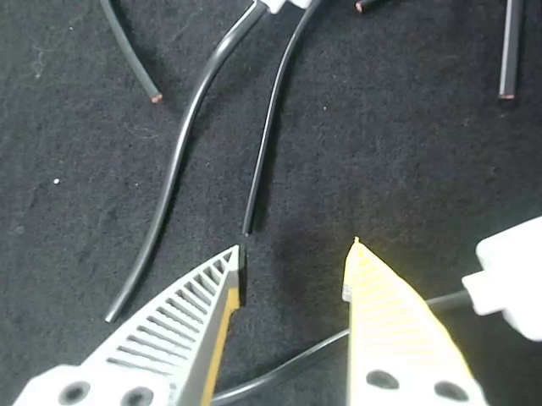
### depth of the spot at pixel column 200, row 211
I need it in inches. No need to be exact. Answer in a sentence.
The estimated depth of the spot at pixel column 200, row 211 from the camera is 6 in.

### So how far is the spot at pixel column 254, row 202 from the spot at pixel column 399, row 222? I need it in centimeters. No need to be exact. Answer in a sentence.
The vector from the spot at pixel column 254, row 202 to the spot at pixel column 399, row 222 has a length of 5 cm.

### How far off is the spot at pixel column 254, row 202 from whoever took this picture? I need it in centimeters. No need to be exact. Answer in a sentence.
The depth of the spot at pixel column 254, row 202 is 13 cm.

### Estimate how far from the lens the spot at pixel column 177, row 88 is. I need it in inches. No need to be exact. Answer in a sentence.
The distance between the lens and the spot at pixel column 177, row 88 is 6 in.

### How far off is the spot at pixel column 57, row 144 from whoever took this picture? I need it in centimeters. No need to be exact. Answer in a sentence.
From the lens, the spot at pixel column 57, row 144 is about 15 cm away.

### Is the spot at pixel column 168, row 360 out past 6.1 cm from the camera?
yes

